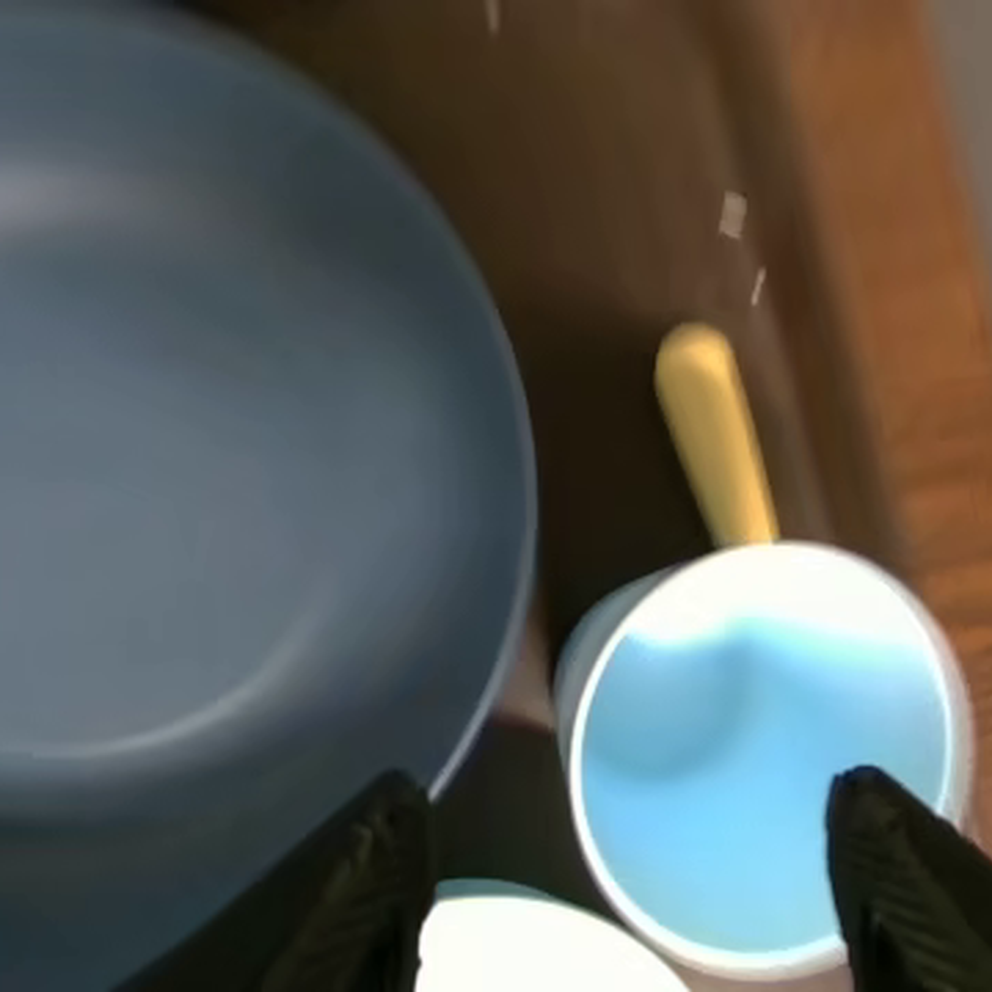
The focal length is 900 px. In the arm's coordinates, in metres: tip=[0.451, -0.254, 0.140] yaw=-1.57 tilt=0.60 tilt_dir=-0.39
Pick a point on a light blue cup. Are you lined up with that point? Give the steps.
Light blue cup: pixel (759, 673)
Going straight down, the gripper lands at: (501, 697)
Error right in the picture ~ 0.058 m
Error up in the picture ~ 0.004 m
Picture right, in the arm's axes = (cos(yaw), sin(yaw)) = (cos(-1.57), sin(-1.57)) = (0.001, -1.000)
Picture up, in the arm's axes = (-sin(yaw), cos(yaw)) = (1.000, 0.001)
Move = error right * picture right + error up * picture up = 0.058 * (0.001, -1.000) + 0.004 * (1.000, 0.001) = (0.004, -0.058) m
New position = tip + move = (0.451, -0.254) + (0.004, -0.058) = (0.455, -0.312) m
Length of the move = sqrt(0.004**2 + (-0.058)**2) = 0.058 m
Lined up (within 0.02 m)? 0.058 >= 0.02, so no
